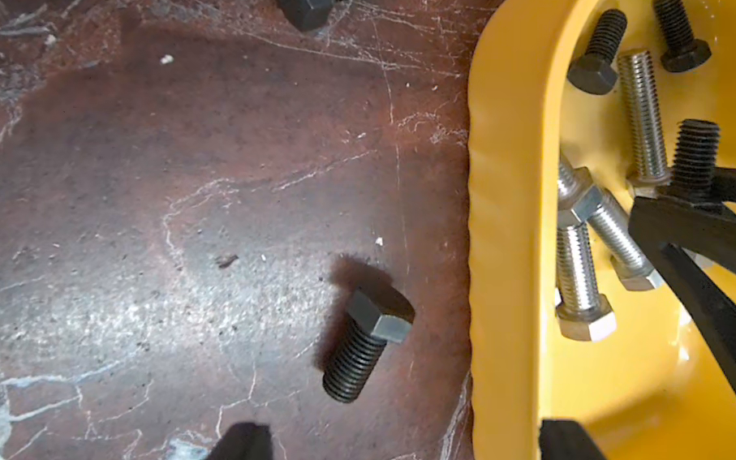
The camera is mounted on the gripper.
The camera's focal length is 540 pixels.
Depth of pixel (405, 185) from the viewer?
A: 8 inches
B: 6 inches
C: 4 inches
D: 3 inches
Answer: A
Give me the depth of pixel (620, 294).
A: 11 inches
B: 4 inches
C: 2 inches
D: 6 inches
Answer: A
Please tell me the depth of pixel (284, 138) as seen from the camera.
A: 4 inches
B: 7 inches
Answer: B
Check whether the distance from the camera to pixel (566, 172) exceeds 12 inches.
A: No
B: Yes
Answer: A
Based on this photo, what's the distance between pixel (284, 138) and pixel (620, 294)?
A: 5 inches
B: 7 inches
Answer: B
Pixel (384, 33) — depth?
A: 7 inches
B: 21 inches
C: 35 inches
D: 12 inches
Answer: A
